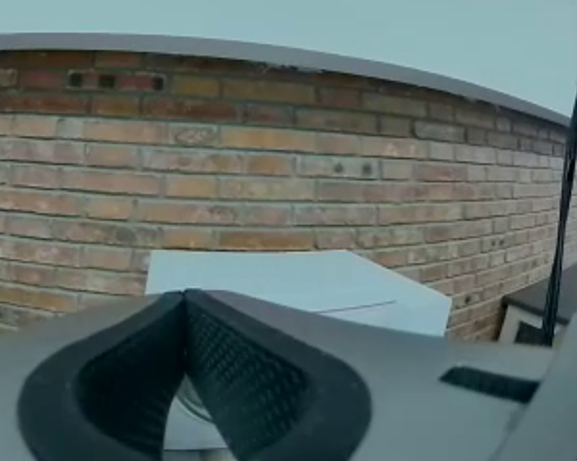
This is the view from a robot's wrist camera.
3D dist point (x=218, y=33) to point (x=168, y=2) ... 11.8 cm.
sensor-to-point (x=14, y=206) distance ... 47.3 cm.
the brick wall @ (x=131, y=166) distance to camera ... 56.8 cm.
